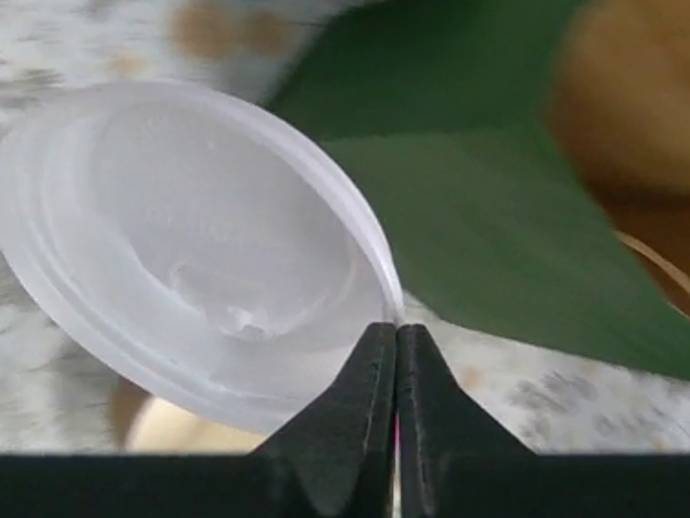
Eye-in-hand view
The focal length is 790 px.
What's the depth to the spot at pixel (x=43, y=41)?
17.0 inches from the camera.
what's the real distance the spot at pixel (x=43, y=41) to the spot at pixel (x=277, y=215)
About 12.5 inches.
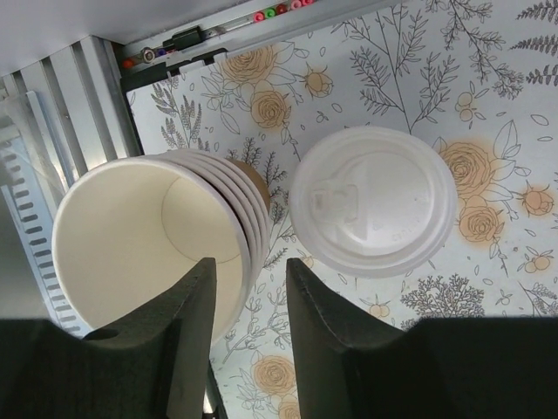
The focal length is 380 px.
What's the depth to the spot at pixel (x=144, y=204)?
8.1 inches from the camera.
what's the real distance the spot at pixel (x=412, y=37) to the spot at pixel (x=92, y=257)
About 9.4 inches.
